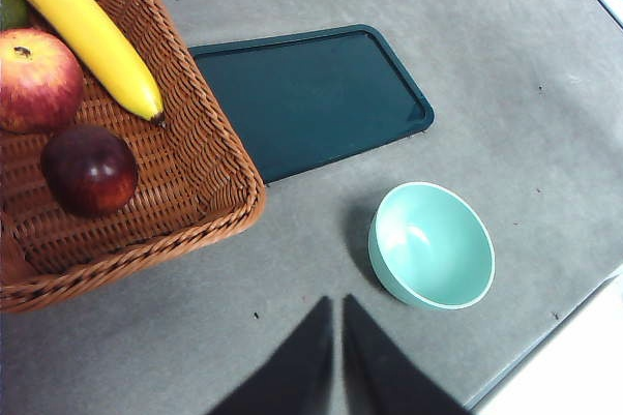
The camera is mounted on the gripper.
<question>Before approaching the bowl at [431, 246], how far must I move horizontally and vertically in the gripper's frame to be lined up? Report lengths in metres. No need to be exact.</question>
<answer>To center the bowl at [431, 246] on the tool axis, the gripper moves 0.09m right and 0.14m down.</answer>
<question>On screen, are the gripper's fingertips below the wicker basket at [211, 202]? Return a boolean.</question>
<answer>True.</answer>
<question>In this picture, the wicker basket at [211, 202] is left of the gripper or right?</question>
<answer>To line up with the wicker basket at [211, 202], the gripper must shift left.</answer>
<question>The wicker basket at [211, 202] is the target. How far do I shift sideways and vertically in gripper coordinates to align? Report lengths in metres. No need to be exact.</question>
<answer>Aligning the claw with the wicker basket at [211, 202] in the end effector's frame takes 0.11m left and 0.07m down.</answer>
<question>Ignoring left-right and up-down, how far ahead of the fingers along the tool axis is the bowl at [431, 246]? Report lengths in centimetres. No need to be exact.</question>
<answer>Along the tool axis, the bowl at [431, 246] sits beyond the tool tip by 32cm.</answer>
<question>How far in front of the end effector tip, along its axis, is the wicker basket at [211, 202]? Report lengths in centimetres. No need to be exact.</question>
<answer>The remaining forward travel before the fingers are even with the wicker basket at [211, 202] is 26cm.</answer>
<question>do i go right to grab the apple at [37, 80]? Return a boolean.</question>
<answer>False</answer>
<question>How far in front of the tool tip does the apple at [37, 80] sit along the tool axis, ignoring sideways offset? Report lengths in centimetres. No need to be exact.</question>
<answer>The approach-axis offset between the TCP and the apple at [37, 80] is 23cm.</answer>
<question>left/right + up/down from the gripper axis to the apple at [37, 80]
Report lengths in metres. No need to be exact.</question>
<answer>The sideways and vertical offset from the gripper's axis to the apple at [37, 80] is 0.21m left and 0.03m up.</answer>
